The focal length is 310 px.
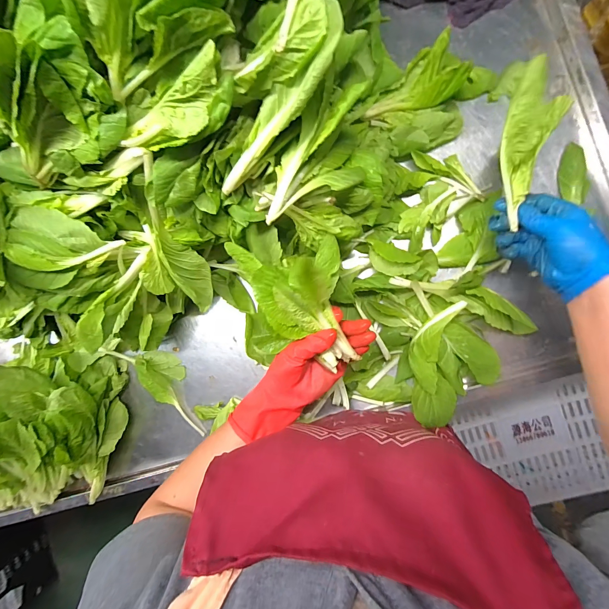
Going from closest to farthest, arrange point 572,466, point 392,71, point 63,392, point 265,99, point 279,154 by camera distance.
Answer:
point 265,99
point 279,154
point 392,71
point 63,392
point 572,466

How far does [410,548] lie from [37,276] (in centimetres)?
48.1

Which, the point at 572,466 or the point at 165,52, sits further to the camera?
the point at 572,466

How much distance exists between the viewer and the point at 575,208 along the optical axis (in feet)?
1.064

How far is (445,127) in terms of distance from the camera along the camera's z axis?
16.96 inches

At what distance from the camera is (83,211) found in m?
0.372

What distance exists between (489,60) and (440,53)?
0.107 meters

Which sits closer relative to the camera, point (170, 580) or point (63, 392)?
point (170, 580)

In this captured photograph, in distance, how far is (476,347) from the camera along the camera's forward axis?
41.4 centimetres

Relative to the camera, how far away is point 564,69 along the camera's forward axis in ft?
1.391

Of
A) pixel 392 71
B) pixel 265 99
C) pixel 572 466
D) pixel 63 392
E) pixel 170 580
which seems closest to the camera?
pixel 170 580

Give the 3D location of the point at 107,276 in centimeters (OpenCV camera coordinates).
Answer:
(-25.9, -3.6, 40.7)

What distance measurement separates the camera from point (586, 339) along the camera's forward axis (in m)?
0.322

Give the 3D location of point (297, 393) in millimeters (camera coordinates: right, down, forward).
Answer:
(-9, 104, 363)

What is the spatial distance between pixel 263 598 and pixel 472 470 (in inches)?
6.94

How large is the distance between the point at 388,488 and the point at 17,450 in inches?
21.13

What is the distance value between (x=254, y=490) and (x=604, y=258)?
38.4cm

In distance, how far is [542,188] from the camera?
17.06 inches

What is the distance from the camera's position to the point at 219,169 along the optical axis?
13.27 inches

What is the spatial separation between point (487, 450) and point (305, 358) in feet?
1.846

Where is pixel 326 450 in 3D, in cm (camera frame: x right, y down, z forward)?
(1.9, 12.6, 26.6)

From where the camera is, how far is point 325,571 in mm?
180

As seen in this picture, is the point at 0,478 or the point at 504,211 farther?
the point at 0,478
